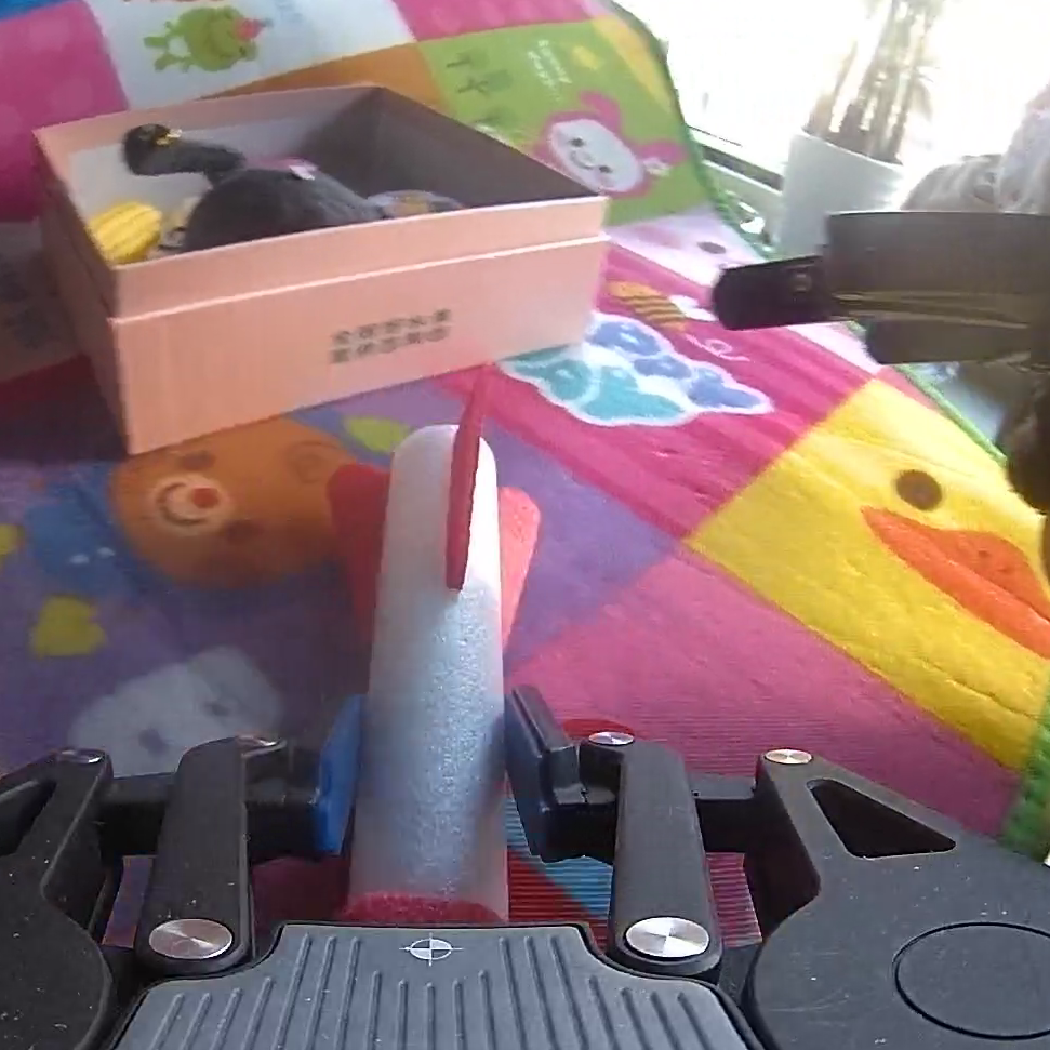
From the camera's viewpoint, would 'go left of the dark plush toy' be a good hint for finding the white foam tube? Format: JSON
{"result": "no"}
If a push sent the dark plush toy sliding away from the white foam tube, which direction would it head from the camera's viewpoint, right or left? Format: JSON
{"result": "left"}
In a depth visualization where nearer surfaces are drawn brighter, which would appear darker, the white foam tube or the dark plush toy? Format: JSON
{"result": "the dark plush toy"}
Which fits the blank to make this true, closer to or farther from: 'the white foam tube is ___ the camera than the dark plush toy'? Format: JSON
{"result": "closer to"}
Tearing strips off a print of this image starting at its top, which of the dark plush toy or the white foam tube is torn away first? Format: JSON
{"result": "the dark plush toy"}
